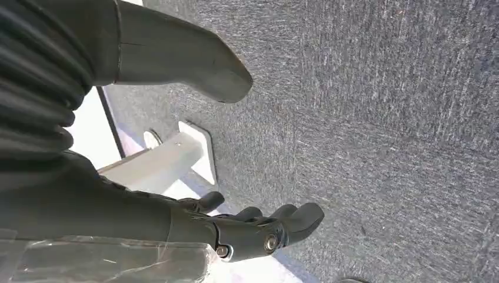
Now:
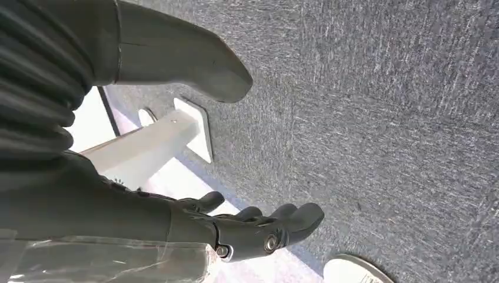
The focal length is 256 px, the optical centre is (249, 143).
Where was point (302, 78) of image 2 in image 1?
[303, 103]
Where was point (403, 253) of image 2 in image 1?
[410, 279]
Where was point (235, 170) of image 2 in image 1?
[239, 192]
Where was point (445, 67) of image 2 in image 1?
[440, 96]
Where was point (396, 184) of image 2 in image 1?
[400, 208]
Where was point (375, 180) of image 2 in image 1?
[378, 204]
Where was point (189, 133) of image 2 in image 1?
[193, 155]
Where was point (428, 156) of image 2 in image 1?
[429, 181]
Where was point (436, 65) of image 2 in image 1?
[432, 94]
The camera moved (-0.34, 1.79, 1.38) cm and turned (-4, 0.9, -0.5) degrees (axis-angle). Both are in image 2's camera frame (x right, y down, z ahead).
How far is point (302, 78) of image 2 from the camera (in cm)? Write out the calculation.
Match in image 1: (303, 103)
Lens distortion: small
Without the rotation = (303, 103) rotated by (4, -0.9, 0.5) degrees = (300, 85)
Disparity in y = 85 - 78 = 7 px, too small to triangulate
Depth ~ 63.8 cm
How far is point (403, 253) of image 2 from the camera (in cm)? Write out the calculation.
Match in image 1: (410, 279)
Lens distortion: small
Without the rotation = (410, 279) rotated by (4, -0.9, 0.5) degrees = (398, 257)
Disparity in x = 398 - 403 = -5 px, too small to triangulate
Depth ~ 65.5 cm
